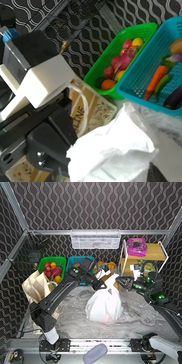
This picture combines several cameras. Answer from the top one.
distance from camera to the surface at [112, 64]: 82 centimeters.
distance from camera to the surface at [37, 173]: 54 centimeters.
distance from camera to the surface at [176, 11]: 57 centimeters.
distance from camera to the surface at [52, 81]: 12 centimeters.
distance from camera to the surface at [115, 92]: 62 centimeters.
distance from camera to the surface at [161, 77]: 57 centimeters.
